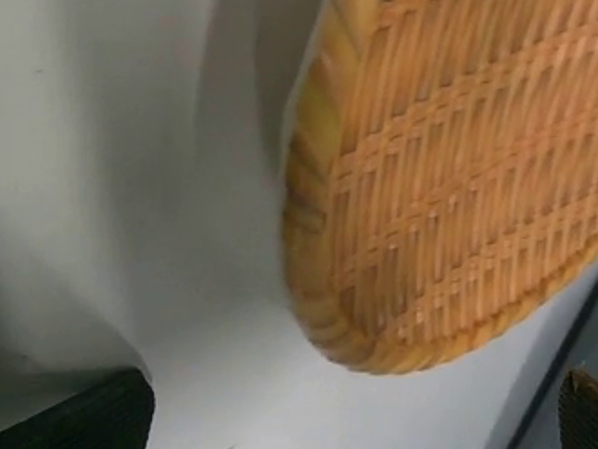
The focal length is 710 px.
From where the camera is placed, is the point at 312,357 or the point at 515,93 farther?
the point at 312,357

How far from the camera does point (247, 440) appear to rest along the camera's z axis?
194 millimetres

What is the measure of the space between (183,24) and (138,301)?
0.170ft

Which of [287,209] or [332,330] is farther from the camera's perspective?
[332,330]

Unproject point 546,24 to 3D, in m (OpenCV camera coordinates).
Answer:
(0.052, -0.042, 0.150)

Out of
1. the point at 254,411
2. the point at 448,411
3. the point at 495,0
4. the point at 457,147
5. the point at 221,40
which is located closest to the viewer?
the point at 221,40

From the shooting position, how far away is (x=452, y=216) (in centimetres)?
16.8

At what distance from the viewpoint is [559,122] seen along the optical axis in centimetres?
17.7

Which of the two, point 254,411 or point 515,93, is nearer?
point 515,93

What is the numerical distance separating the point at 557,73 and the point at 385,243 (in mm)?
59

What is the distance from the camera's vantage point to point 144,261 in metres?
0.128

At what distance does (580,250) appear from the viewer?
0.216 meters

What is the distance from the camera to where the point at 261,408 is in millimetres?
188

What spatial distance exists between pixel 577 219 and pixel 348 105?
0.407 feet

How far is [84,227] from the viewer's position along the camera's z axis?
0.115m

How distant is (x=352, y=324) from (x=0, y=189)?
0.075 metres

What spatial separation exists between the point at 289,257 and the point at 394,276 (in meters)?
0.046

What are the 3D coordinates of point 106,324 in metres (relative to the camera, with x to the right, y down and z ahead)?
(-0.034, 0.018, 0.131)

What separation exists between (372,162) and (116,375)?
64 mm

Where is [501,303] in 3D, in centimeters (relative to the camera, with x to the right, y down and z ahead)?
(5.9, 2.3, 20.3)

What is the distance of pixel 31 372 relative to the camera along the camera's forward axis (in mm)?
127

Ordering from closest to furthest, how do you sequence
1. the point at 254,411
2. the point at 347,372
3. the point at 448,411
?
the point at 254,411
the point at 347,372
the point at 448,411

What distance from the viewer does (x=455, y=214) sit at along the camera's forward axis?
0.170 m
